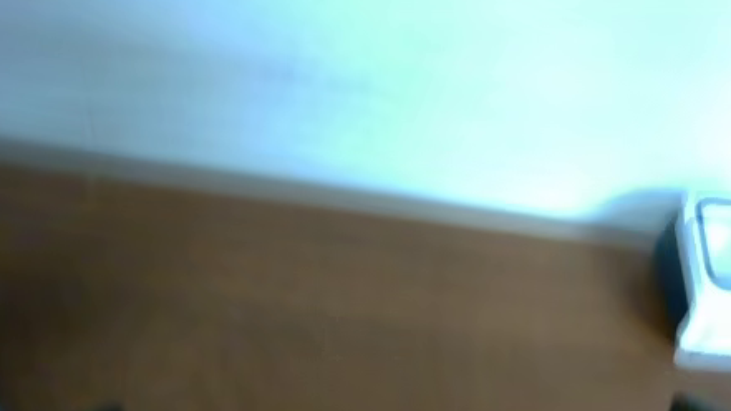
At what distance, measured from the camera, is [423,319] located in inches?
18.05

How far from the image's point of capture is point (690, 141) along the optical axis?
0.46 metres

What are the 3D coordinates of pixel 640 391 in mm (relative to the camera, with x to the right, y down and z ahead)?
(225, 152, 416)

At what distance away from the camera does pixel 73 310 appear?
1.482 ft

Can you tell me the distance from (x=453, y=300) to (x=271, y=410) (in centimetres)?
18.0

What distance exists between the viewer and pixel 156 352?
0.43 m

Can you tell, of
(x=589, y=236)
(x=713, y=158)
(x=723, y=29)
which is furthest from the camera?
(x=589, y=236)

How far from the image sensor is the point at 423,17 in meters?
0.43

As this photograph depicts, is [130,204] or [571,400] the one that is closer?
[571,400]

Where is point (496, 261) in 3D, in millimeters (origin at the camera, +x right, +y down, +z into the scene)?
(126, 53, 507)

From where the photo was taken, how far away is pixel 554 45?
1.402ft

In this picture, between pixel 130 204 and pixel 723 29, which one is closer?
pixel 723 29

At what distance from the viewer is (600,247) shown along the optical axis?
0.53m

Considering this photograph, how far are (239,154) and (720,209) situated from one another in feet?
1.49

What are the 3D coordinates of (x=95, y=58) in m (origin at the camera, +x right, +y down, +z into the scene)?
(-0.244, -0.132, 0.512)

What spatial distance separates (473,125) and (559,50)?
0.323 ft

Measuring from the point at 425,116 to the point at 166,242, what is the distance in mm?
265

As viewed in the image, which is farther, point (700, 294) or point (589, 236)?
point (589, 236)

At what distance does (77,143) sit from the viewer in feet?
1.92

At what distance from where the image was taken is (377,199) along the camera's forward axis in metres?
0.56

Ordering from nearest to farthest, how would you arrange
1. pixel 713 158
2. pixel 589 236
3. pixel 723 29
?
pixel 723 29 → pixel 713 158 → pixel 589 236

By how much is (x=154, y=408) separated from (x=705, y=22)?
1.639ft

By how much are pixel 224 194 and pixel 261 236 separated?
0.07 m
